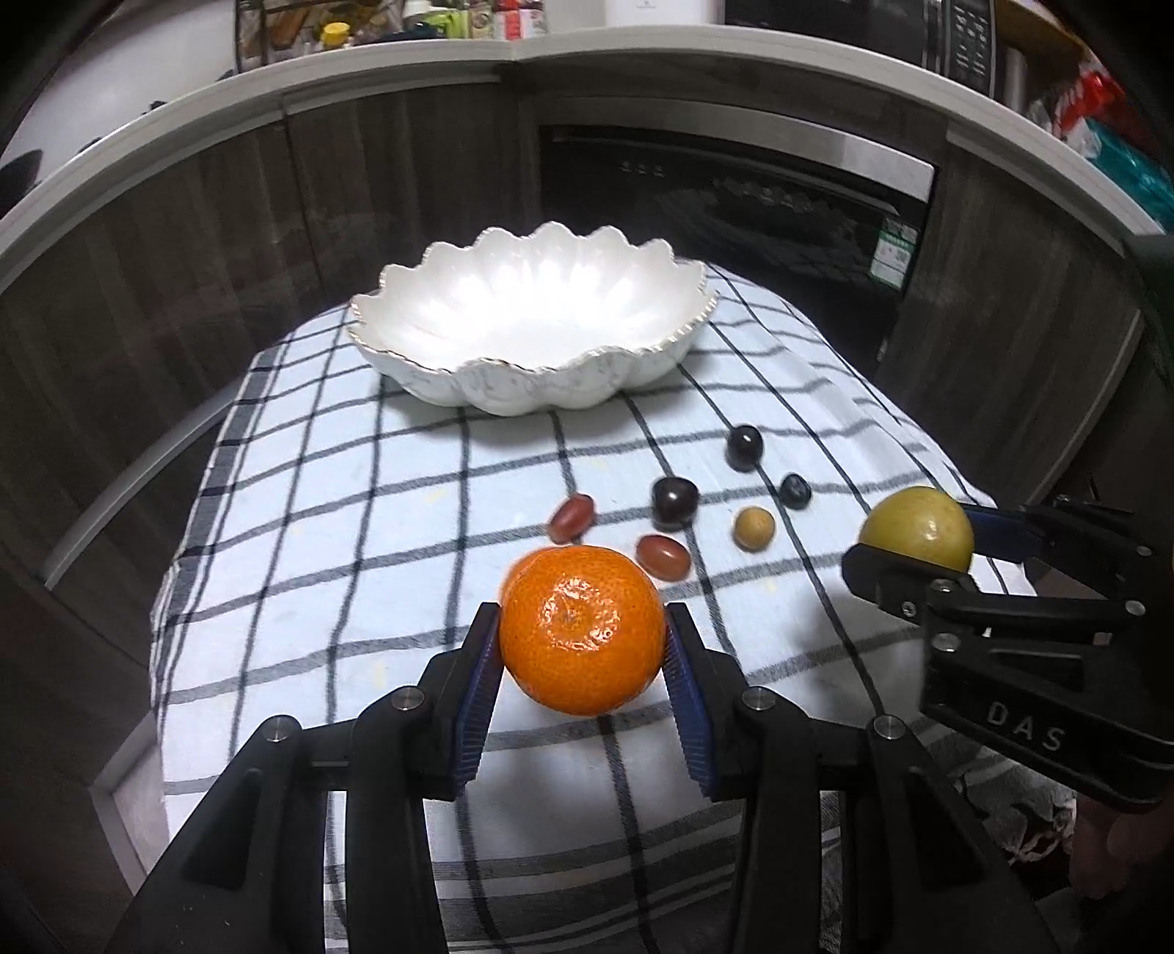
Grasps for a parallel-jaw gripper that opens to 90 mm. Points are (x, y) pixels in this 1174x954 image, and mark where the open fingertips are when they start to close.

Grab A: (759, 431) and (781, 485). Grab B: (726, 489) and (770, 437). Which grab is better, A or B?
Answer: B

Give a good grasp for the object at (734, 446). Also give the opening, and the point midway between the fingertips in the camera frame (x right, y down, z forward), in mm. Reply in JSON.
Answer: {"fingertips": [[709, 444], [776, 467]], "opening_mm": 46, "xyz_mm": [102, -27, 270]}

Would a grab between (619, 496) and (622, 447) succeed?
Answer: No

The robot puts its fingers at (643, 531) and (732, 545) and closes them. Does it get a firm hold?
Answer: No

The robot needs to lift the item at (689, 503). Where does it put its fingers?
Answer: [[629, 502], [715, 521]]

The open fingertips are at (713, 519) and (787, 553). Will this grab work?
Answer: Yes

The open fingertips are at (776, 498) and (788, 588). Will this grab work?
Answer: No

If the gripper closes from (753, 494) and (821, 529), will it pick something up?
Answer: No

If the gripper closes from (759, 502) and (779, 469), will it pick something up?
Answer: No

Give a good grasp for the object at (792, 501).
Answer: [[761, 482], [825, 517]]

